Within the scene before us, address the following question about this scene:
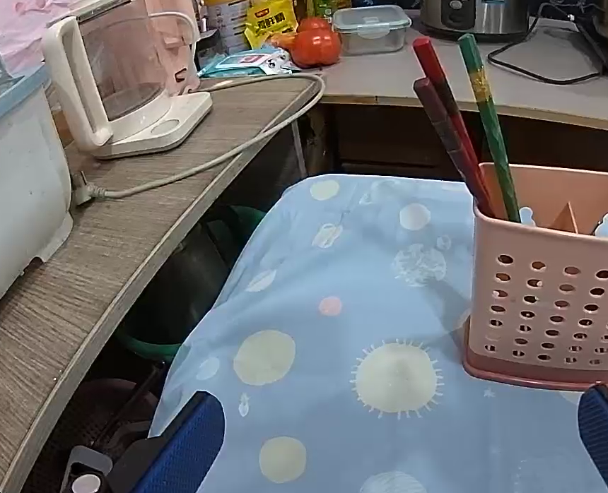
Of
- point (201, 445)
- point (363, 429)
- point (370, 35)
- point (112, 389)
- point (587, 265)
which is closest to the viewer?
point (201, 445)

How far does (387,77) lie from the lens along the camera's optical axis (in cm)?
68.0

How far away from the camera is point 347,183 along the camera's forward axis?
19.73 inches

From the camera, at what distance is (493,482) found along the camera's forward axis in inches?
9.08

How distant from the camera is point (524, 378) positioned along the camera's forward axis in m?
0.276

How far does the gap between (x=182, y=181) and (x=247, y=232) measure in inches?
11.57

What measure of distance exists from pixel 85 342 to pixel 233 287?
16.5 cm

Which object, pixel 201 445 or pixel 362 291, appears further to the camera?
pixel 362 291

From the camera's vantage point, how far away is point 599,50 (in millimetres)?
623

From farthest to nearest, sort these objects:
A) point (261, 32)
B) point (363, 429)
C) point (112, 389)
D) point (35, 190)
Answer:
point (261, 32) > point (112, 389) > point (35, 190) > point (363, 429)

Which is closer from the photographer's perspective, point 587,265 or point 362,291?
point 587,265

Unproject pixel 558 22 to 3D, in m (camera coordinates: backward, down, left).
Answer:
(-0.910, -0.623, -0.645)

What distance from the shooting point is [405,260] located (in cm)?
39.4

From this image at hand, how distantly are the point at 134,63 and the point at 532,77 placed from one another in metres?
0.647

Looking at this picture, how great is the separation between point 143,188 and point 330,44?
0.461 meters

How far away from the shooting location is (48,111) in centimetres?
37.5

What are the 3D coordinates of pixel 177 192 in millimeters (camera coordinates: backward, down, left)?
(-456, -58, 139)

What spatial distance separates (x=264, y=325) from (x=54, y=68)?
37.8cm

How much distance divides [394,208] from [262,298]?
16.0 centimetres

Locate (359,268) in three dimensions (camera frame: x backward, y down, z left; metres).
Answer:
(-0.398, 0.020, -0.051)

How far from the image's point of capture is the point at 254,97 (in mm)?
625

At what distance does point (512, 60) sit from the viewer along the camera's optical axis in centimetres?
69.1
